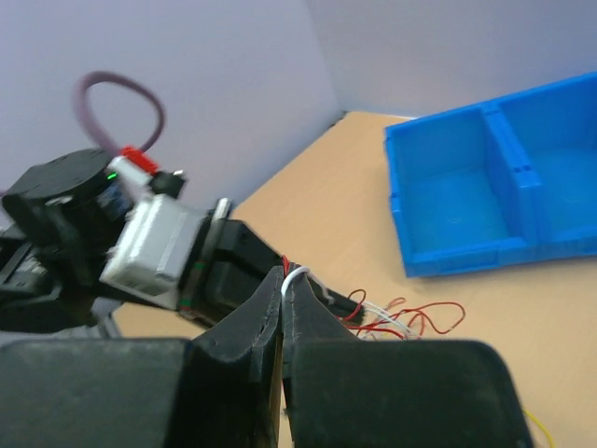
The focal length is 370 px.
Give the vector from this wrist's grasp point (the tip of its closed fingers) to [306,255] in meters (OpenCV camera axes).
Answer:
(0.015, 0.028, 0.465)

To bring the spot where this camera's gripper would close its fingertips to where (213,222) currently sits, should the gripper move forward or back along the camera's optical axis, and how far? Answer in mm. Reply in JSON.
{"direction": "forward", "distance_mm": 81}

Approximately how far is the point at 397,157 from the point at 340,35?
0.373 meters

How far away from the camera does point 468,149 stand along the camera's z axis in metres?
0.576

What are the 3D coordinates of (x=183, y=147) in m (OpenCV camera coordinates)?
(-0.235, -0.158, 0.739)

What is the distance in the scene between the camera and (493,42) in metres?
0.573

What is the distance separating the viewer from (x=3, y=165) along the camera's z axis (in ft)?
1.879

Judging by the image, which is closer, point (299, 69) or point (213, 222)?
point (213, 222)

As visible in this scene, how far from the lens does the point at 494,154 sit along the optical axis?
0.491 m

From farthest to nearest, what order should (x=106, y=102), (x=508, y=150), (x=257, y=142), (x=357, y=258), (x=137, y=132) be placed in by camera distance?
(x=257, y=142)
(x=137, y=132)
(x=106, y=102)
(x=357, y=258)
(x=508, y=150)

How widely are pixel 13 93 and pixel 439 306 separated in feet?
2.257

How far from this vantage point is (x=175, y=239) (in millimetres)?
184

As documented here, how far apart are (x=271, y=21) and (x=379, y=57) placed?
238 mm

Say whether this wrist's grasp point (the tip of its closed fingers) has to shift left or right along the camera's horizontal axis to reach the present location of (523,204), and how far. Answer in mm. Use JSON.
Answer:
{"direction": "right", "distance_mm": 251}

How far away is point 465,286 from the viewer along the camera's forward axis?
0.465 metres

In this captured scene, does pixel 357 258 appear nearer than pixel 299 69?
Yes

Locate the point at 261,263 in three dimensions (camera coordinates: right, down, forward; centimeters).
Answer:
(-2.5, 2.4, 23.8)

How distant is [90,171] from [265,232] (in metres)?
0.483

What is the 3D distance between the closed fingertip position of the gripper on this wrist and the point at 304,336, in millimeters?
71

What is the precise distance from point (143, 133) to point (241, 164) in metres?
0.220

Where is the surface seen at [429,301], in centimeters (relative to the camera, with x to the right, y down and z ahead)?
(16.5, 9.6, 46.9)

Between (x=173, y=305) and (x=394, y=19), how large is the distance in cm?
67.4

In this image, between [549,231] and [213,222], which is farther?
[549,231]

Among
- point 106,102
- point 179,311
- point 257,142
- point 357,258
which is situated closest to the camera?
point 179,311

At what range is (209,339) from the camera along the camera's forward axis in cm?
7.6

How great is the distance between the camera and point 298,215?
699 mm

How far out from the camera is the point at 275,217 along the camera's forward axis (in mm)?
722
